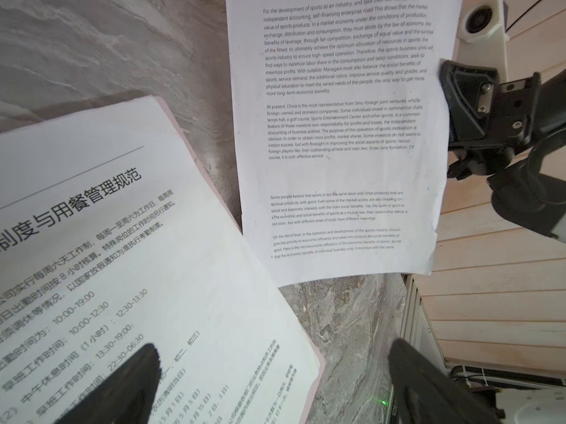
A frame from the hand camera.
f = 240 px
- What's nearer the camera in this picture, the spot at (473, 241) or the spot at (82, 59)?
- the spot at (82, 59)
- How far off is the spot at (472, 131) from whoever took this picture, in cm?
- 24.8 cm
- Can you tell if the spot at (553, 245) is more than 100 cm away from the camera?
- nope
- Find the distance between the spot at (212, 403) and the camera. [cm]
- 17.7 cm
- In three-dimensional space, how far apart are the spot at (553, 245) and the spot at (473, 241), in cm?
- 12.0 cm
